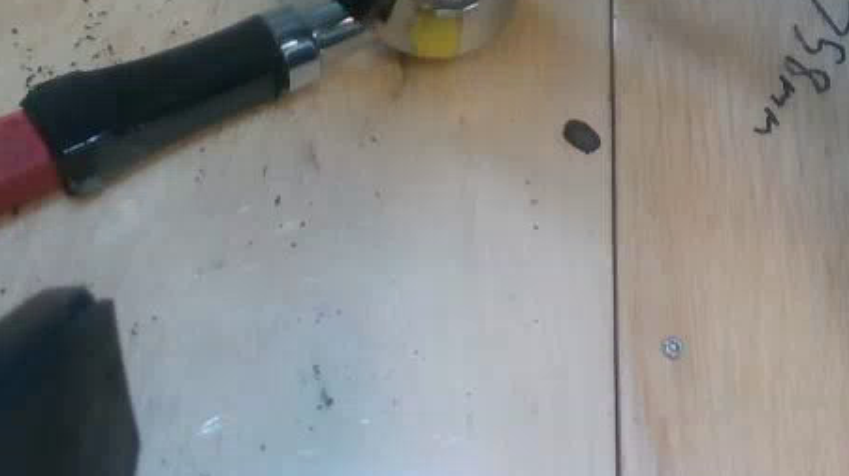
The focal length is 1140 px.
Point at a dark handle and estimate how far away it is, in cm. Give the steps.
Pixel: (106, 119)
Edge pixels: (49, 147), (272, 33)
Size in the image = sqrt((272 - 49)^2 + (147 - 33)^2) = 250 px
Actual size: about 7.1 cm
Distance from the camera = focal length * actual size / size in the image = 1140 * 7.1 / 250 = 32.4 cm
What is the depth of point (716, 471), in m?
0.32
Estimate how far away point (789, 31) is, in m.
0.40
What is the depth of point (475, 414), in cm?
31.7
